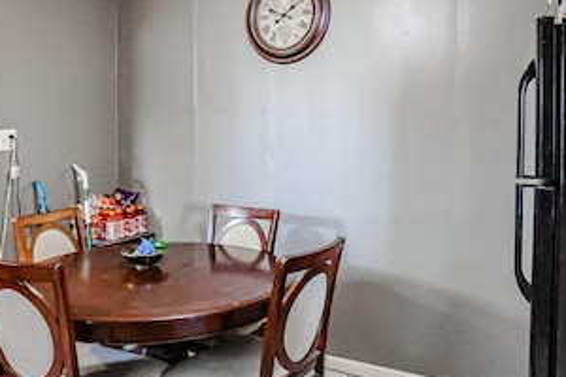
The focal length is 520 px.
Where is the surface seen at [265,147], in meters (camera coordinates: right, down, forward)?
(-0.11, -0.25, 3.04)

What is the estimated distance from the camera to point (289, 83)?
2916 mm

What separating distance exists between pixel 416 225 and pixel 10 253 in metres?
2.27

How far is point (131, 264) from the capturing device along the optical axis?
2.22 metres

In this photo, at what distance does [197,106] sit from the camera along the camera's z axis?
3.24 meters

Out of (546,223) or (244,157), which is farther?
(244,157)

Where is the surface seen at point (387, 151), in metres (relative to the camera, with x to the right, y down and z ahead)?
(0.53, -0.20, 2.67)

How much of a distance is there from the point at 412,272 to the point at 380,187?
45cm

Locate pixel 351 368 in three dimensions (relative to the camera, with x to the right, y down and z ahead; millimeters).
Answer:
(369, 959, 2914)

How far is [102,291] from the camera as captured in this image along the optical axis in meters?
1.88

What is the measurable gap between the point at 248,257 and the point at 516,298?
124cm

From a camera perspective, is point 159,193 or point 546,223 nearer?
point 546,223

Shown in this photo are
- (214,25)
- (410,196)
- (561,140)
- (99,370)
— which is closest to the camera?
(561,140)

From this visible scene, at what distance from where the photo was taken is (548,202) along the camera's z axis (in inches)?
66.9

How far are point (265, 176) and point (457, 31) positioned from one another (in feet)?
4.30

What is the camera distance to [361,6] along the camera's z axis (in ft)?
8.72

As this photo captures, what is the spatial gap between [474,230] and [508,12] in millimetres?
1026

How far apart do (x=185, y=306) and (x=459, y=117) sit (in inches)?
61.9

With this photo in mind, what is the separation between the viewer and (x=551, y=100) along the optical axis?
5.50 feet

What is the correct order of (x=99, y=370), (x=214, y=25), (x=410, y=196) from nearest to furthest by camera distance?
(x=99, y=370), (x=410, y=196), (x=214, y=25)

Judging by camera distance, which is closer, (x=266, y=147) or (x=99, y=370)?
(x=99, y=370)

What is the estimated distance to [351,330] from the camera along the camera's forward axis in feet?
9.54

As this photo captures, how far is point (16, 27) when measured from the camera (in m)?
2.88
